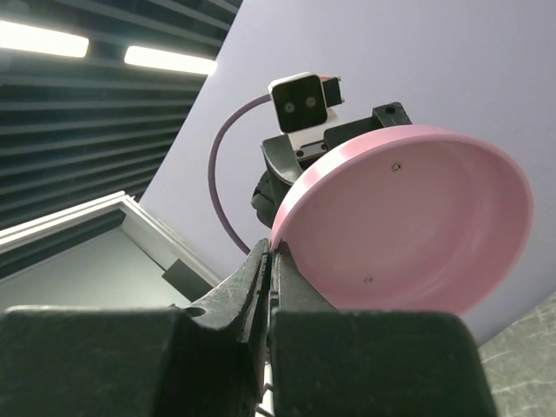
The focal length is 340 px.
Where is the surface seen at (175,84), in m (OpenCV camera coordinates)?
(-1.142, -1.283, 3.576)

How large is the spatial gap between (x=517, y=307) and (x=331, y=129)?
697mm

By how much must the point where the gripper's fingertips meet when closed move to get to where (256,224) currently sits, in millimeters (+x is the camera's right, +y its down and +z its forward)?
(-64, 26, 709)

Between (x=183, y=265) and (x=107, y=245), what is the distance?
3.131 metres

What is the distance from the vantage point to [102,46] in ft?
8.747

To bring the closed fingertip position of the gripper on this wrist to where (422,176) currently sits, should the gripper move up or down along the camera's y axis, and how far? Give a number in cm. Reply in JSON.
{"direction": "up", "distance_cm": 3.1}

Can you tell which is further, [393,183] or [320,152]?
[320,152]

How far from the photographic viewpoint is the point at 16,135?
2.554 metres

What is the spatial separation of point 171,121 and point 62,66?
1.422 meters

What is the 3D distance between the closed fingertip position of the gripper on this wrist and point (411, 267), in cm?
7.7

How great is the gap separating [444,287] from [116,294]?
368.9 cm

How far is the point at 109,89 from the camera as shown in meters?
2.989

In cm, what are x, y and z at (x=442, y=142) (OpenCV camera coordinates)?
(6.1, -2.5, 13.2)

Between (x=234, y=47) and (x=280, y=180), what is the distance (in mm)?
647

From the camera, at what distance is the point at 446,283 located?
0.566ft

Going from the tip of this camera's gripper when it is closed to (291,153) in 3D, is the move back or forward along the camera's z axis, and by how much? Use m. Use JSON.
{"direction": "forward", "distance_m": 0.092}

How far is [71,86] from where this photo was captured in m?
2.613

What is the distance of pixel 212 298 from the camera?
0.282ft

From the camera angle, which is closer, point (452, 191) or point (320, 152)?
point (452, 191)

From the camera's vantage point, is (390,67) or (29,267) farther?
(29,267)

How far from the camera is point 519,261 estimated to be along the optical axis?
68.9 cm

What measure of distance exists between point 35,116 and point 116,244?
5.271 feet

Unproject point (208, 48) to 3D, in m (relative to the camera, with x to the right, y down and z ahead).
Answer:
(-0.809, -1.697, 3.635)

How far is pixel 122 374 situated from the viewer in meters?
0.030

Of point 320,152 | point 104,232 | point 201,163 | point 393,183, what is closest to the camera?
point 393,183

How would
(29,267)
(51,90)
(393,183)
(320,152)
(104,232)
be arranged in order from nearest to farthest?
(393,183) < (320,152) < (51,90) < (29,267) < (104,232)

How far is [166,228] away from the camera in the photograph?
0.966 metres
